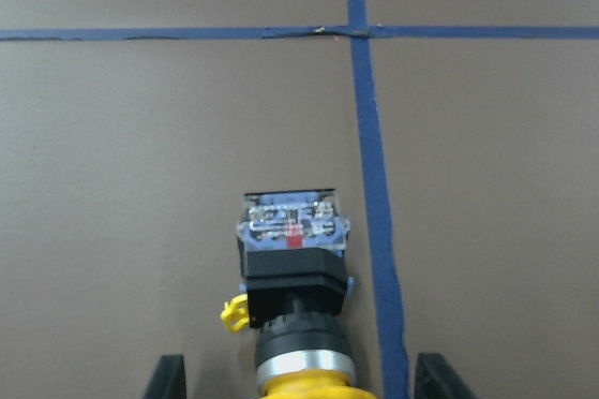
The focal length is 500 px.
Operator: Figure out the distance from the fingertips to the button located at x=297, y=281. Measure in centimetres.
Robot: 3.2 centimetres
